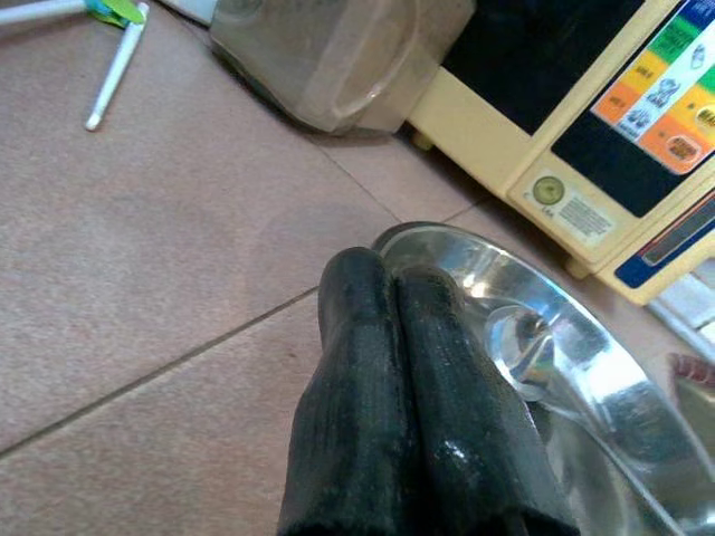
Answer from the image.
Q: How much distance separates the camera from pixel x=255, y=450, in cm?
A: 11.8 cm.
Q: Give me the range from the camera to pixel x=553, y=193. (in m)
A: 0.298 m.
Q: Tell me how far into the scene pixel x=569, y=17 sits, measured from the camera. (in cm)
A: 26.3 cm.
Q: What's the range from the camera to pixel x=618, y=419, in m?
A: 0.207 m.
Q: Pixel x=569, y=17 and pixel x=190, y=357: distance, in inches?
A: 11.0 in.
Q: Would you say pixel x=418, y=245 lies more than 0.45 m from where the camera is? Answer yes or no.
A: No.
